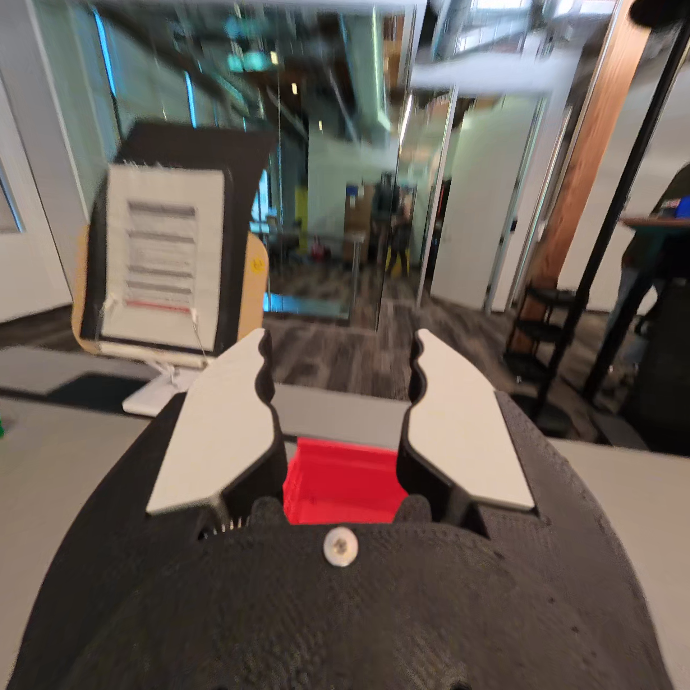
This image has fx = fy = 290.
Prompt: Which of the spot at <84, 154> and the spot at <610, 26> is at the front, depth-wise?
Response: The spot at <610, 26>.

Prompt: Can you measure the spot at <461, 283> to the spot at <598, 562>? In m, please. Roughly is fine.
Response: 4.6 m.

Prompt: Checking: how far is the spot at <17, 82> from my camera right now? In m, please. Roughly is fine.
Response: 2.3 m.

